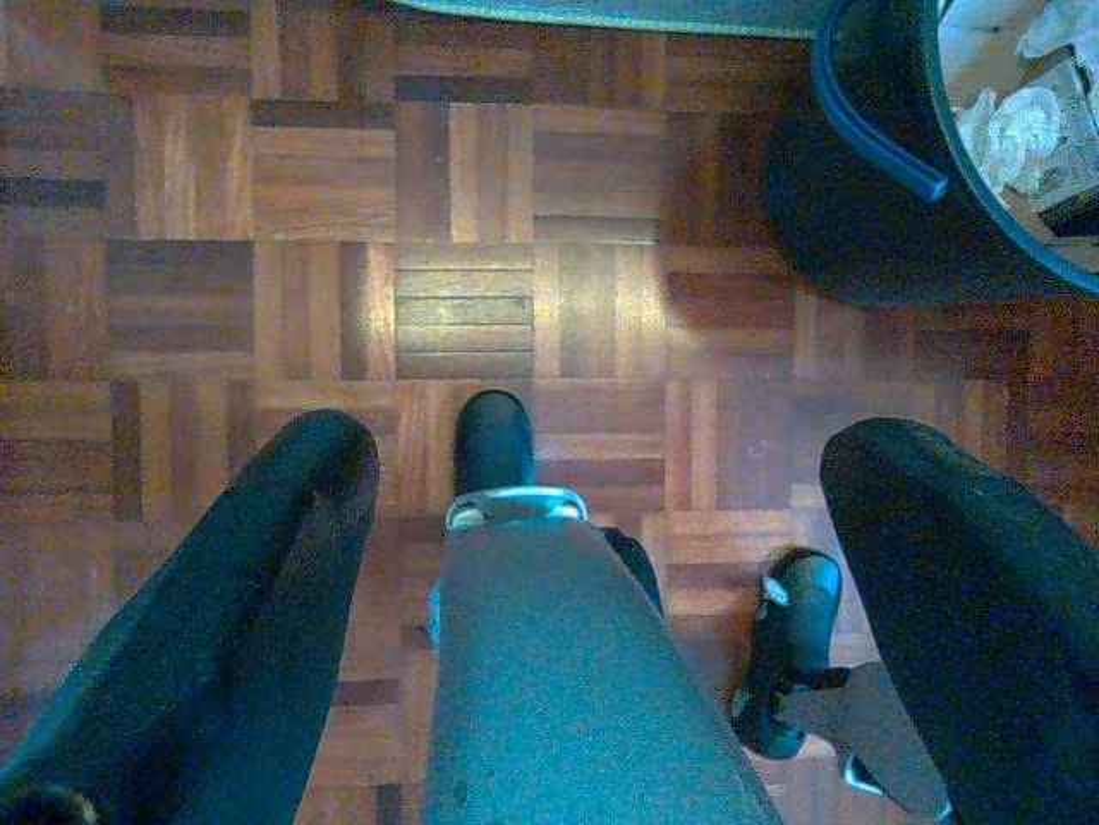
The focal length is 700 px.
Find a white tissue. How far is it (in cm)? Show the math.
Location: (1008, 141)
Opposite edges: (1008, 97), (1008, 184)
Size in the image = 184 - 97 = 87 px
Physical size ≈ 6.4 cm
Distance from the camera = focal length · physical size / size in the image = 700 · 6.4 / 87 = 51.5 cm
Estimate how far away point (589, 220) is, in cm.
63.6
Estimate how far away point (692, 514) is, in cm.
65.0
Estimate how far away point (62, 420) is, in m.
0.591
